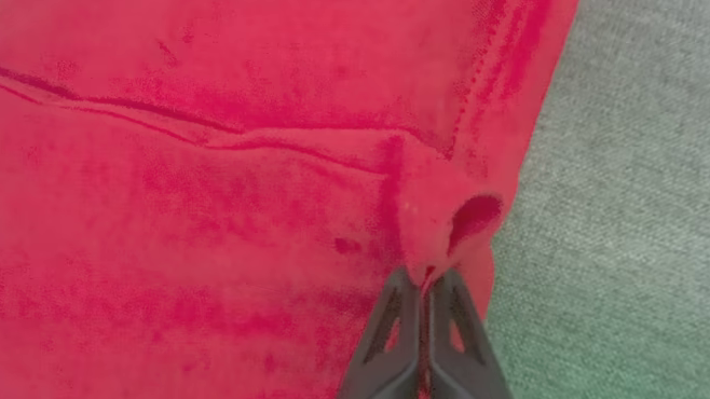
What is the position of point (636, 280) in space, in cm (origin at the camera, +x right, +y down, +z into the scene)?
(6.0, 1.8, 10.9)

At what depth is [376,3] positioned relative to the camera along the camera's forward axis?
0.122 m

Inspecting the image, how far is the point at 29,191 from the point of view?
126 mm

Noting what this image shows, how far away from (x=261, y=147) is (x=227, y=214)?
1.6cm

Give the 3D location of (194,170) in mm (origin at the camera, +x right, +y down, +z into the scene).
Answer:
(-34, -6, 120)

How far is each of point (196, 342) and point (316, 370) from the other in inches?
1.04

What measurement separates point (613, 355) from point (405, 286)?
0.051 m

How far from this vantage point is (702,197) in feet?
0.359

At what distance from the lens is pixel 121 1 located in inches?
5.23

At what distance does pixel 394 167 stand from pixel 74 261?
7.3 cm

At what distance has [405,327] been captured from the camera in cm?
8.2

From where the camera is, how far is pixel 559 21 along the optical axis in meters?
0.113

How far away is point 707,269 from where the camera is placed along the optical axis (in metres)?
0.107

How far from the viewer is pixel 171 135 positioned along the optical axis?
0.123 m

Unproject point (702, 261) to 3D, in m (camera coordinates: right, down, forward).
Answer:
(0.075, 0.014, 0.107)

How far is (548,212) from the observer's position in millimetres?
114

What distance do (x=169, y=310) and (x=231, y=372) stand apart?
1.9 cm

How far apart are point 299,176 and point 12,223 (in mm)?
66
